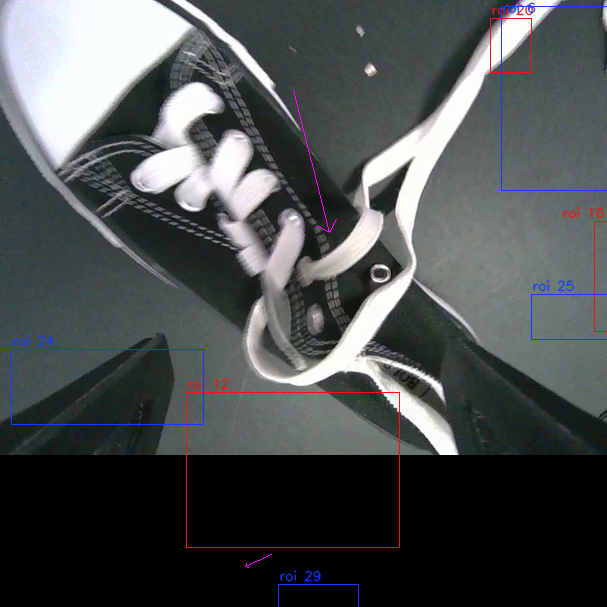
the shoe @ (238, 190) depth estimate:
5.0 inches
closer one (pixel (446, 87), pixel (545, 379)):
pixel (446, 87)
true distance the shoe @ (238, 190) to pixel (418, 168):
3.6 inches
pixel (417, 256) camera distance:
7.2 inches
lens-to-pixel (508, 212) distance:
7.2 inches
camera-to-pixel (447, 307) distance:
7.4 inches
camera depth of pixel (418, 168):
6.9 inches
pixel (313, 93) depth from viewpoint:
6.6 inches
